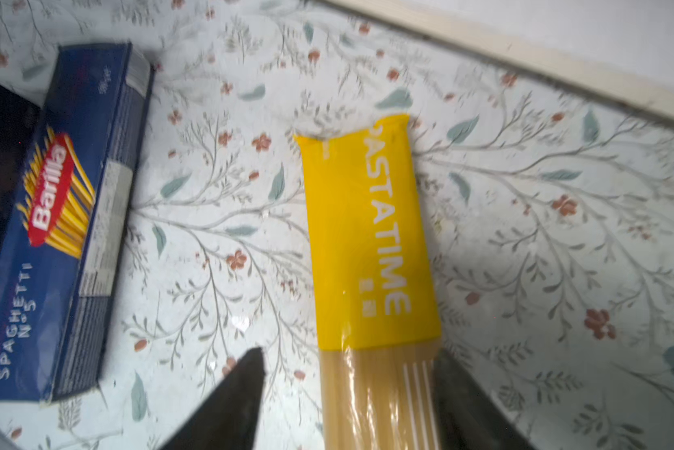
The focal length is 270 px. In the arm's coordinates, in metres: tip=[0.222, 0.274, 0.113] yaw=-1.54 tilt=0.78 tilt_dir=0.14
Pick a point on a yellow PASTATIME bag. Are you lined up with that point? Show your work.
Yellow PASTATIME bag: at (375, 298)
Where the gripper would land if lowered straight down: (359, 335)
Gap right in the picture ≈ 0.011 m
Gap up in the picture ≈ 0.021 m
Picture right, in the arm's axes = (cos(yaw), sin(yaw)) = (cos(-1.54), sin(-1.54)) = (0.031, -1.000)
Picture up, in the arm's axes = (-sin(yaw), cos(yaw)) = (1.000, 0.031)
Move = gap right × picture right + gap up × picture up = 0.011 × (0.031, -1.000) + 0.021 × (1.000, 0.031) = (0.021, -0.010) m
New position = tip + move = (0.222, 0.274) + (0.021, -0.010) = (0.243, 0.264) m
Length of the move = √(0.021² + (-0.010)²) = 0.023 m
Lined up (within 0.02 m)? 0.023 ≥ 0.02, so no
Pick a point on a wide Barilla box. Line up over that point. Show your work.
Wide Barilla box: at (44, 324)
Where the gripper would land if lowered straight down: (359, 335)
Gap right in the picture ≈ -0.210 m
Gap up in the picture ≈ 0.005 m
Picture right, in the arm's axes = (cos(yaw), sin(yaw)) = (cos(-1.54), sin(-1.54)) = (0.031, -1.000)
Picture up, in the arm's axes = (-sin(yaw), cos(yaw)) = (1.000, 0.031)
Move = gap right × picture right + gap up × picture up = -0.210 × (0.031, -1.000) + 0.005 × (1.000, 0.031) = (-0.002, 0.210) m
New position = tip + move = (0.222, 0.274) + (-0.002, 0.210) = (0.220, 0.484) m
Length of the move = √((-0.002)² + 0.210²) = 0.210 m
Lined up before the move (within 0.02 m)? 0.210 ≥ 0.02, so no
